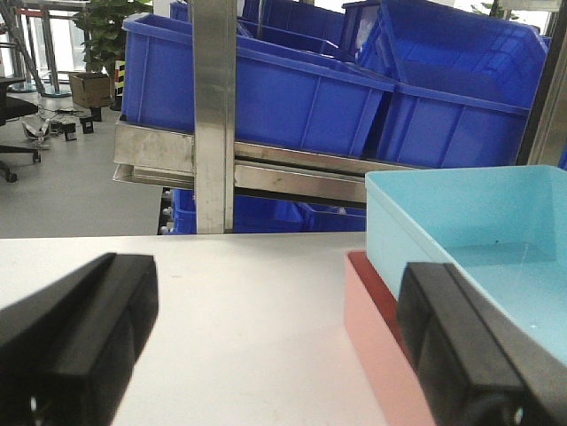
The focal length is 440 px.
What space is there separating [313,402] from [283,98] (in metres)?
0.486

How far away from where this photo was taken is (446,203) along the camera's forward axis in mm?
517

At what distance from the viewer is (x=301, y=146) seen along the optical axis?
79.8 centimetres

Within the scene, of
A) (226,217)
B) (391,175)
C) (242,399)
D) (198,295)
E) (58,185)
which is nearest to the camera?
(242,399)

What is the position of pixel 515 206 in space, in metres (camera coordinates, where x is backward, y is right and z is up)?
(-0.538, 0.293, -0.015)

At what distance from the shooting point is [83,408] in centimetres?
7.5

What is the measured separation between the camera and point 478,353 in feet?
0.260

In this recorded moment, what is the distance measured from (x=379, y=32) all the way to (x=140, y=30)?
1.764ft

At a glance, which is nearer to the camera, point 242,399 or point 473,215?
point 242,399

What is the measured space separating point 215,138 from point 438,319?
0.612m

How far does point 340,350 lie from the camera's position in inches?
20.07

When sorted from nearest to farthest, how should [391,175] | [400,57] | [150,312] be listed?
1. [150,312]
2. [391,175]
3. [400,57]

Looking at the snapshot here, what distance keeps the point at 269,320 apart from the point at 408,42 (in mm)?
810

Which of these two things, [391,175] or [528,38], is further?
[528,38]

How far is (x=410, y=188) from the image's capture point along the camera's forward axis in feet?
1.633

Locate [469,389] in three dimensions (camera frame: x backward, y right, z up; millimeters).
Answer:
(-73, 32, -32)

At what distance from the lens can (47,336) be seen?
0.081 metres

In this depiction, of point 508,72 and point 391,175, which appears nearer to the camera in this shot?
point 391,175

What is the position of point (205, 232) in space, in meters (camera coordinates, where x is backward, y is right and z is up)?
(-0.735, -0.115, -0.064)

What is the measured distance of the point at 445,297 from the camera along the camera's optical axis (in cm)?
9.6

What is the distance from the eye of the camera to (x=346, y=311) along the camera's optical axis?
0.525 meters

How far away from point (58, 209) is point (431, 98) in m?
2.035

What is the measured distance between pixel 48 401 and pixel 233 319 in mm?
488
